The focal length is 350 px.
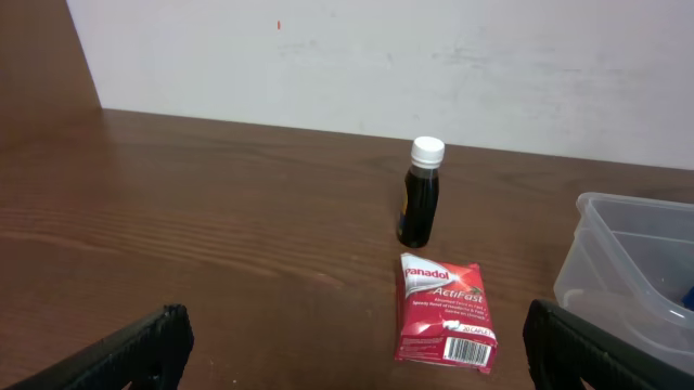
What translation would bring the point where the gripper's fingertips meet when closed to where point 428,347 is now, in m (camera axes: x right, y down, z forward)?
(0.058, 0.076, 0.159)

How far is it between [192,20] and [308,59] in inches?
7.58

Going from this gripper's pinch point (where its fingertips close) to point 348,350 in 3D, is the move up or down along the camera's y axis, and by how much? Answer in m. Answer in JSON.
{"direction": "down", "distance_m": 0.084}

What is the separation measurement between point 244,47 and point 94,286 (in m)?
0.406

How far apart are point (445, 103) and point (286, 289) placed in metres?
0.387

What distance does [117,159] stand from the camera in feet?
1.650

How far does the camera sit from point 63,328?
0.271 meters

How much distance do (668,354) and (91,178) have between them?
0.595 metres

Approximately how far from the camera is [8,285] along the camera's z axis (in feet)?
0.997

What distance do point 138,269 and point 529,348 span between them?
0.346 metres

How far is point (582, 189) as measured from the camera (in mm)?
492

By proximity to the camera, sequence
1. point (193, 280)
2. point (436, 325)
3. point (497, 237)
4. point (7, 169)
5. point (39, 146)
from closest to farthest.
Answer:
1. point (436, 325)
2. point (193, 280)
3. point (497, 237)
4. point (7, 169)
5. point (39, 146)

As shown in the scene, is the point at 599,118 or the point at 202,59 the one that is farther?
the point at 202,59

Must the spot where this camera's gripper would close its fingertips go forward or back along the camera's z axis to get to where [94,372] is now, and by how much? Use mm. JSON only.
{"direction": "back", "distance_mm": 34}

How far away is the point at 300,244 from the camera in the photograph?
368mm

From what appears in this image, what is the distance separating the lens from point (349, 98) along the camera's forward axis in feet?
1.870

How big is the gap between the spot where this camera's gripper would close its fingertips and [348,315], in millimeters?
211

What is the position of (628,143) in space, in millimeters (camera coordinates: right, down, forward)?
(428, -81, 535)

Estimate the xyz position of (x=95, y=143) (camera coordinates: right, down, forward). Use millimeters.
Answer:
(-396, -82, 543)

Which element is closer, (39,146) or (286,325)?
(286,325)

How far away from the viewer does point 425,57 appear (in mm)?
518

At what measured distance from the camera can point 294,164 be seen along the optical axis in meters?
0.515

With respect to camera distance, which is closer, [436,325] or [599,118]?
[436,325]

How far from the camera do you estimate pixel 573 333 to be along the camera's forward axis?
70 millimetres

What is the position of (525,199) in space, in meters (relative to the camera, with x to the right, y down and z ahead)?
(0.230, 0.005, 0.460)

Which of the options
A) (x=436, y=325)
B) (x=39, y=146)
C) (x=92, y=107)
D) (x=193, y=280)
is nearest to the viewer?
(x=436, y=325)

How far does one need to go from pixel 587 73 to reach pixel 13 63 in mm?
831
